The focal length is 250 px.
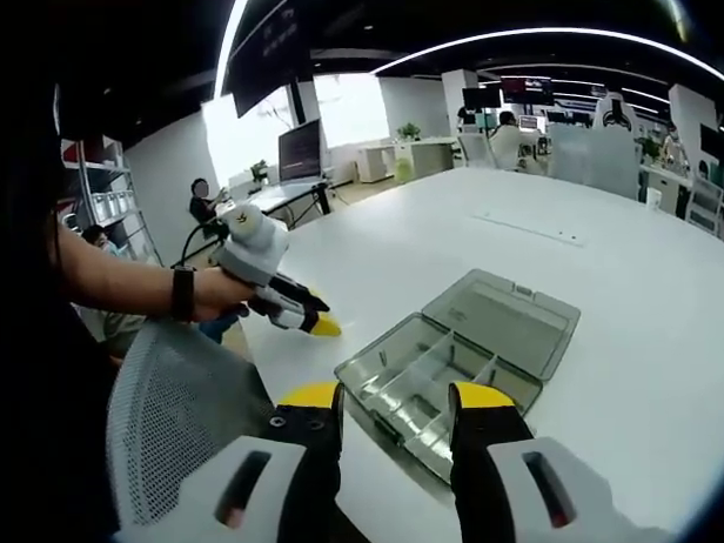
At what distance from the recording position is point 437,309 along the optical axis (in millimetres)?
285

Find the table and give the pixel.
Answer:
(627, 293)

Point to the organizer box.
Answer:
[456, 363]

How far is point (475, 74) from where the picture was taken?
4.452 metres

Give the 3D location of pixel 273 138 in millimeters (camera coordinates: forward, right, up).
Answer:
(3990, -1722, 2489)

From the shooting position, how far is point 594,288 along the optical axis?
264mm

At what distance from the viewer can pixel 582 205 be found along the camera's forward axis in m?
0.525

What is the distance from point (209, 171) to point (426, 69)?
5.414 m

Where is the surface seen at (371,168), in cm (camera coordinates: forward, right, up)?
(462.1, 16.8, 203.0)

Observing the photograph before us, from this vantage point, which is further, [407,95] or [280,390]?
[407,95]

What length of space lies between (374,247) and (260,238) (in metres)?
0.349

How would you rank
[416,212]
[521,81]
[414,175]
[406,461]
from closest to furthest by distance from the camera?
[406,461] < [416,212] < [521,81] < [414,175]

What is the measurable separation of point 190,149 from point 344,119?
3.191 meters

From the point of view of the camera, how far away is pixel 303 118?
0.882 meters

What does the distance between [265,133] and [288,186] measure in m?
3.919

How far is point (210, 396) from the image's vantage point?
0.700ft

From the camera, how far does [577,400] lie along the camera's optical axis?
0.154 meters

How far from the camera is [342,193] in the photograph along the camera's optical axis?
4636 mm

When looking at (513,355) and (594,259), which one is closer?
(513,355)
